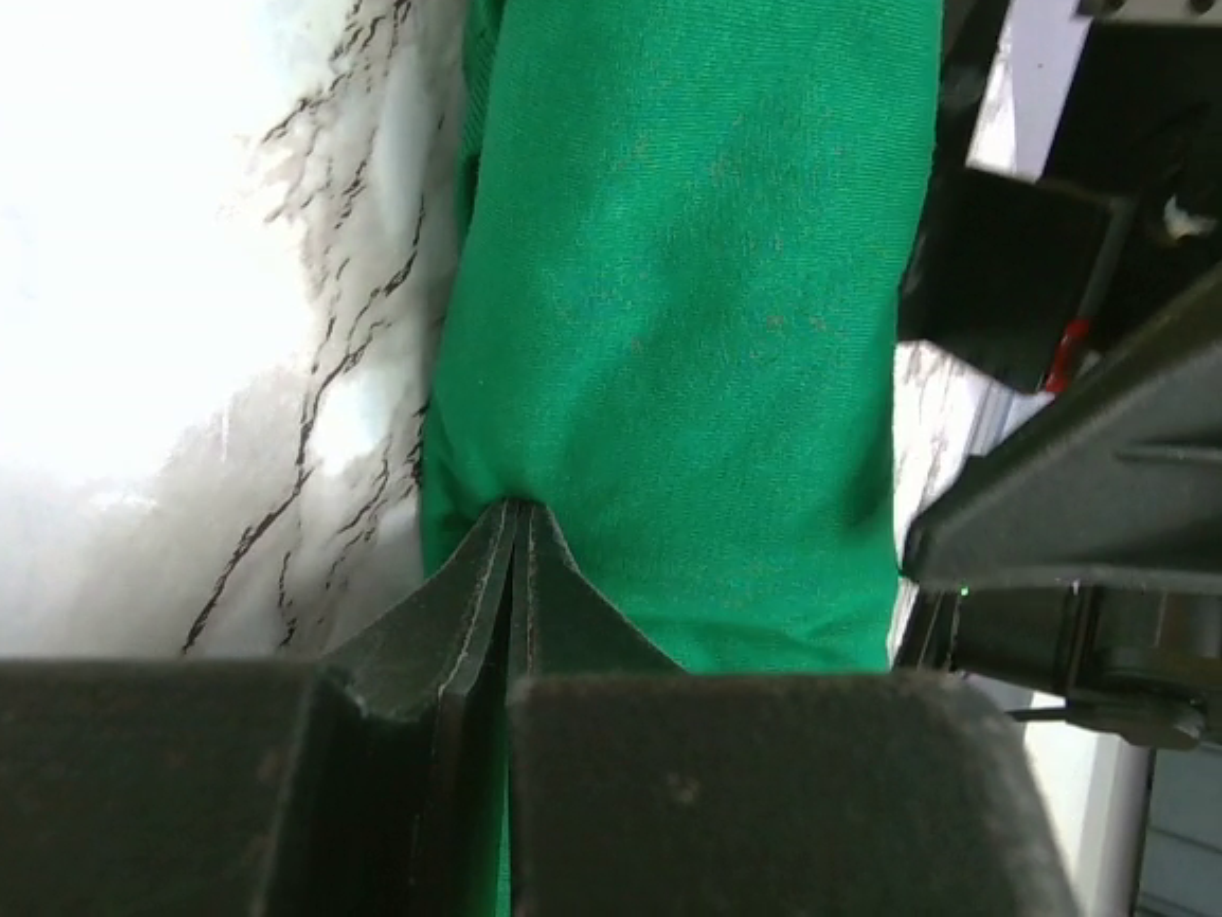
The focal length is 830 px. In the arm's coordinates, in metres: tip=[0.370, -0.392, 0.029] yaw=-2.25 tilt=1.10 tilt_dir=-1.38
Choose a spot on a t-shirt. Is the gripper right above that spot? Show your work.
T-shirt: at (695, 219)
Going straight down, the gripper lands at: (516, 523)
Offset right in the picture: about 0.001 m
Offset up in the picture: about 0.051 m
Picture right, in the arm's axes = (cos(yaw), sin(yaw)) = (cos(-2.25), sin(-2.25)) = (-0.628, -0.778)
Picture up, in the arm's axes = (-sin(yaw), cos(yaw)) = (0.778, -0.628)
Move = offset right * picture right + offset up * picture up = 0.001 * (-0.628, -0.778) + 0.051 * (0.778, -0.628) = (0.039, -0.033) m
Target = tip + move = (0.370, -0.392) + (0.039, -0.033) = (0.409, -0.425) m
Length of the move = sqrt(0.039^2 + (-0.033)^2) = 0.051 m
Lined up (within 0.02 m)? 0.051 >= 0.02, so no
